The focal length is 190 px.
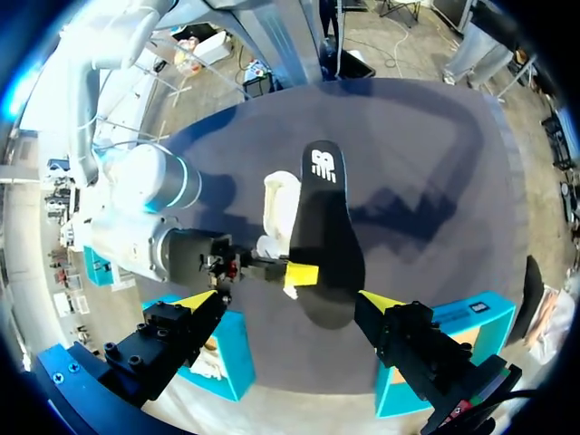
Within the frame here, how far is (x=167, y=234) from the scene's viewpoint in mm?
205

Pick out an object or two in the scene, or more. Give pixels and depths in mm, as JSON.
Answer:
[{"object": "insole", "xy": [325, 236], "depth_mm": 216}]

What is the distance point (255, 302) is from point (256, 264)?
1.152ft

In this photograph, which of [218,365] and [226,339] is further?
[218,365]

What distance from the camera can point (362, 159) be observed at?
1.368 feet

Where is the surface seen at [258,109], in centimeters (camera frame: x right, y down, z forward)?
(-8.9, -33.5, 49.4)

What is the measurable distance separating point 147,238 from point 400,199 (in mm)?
486

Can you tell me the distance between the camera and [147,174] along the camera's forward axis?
0.229 meters

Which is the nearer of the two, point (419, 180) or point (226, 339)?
point (419, 180)

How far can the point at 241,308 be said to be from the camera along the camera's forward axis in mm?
519

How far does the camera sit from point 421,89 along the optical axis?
13.77 inches

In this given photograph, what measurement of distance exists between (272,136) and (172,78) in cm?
265.4

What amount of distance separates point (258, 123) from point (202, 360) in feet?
2.543

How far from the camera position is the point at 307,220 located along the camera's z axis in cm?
22.3

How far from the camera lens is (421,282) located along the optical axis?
1.228ft

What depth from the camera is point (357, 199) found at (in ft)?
1.388

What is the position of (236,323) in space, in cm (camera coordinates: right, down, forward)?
(-14.8, 28.9, 48.0)

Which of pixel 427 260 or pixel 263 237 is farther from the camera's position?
pixel 427 260
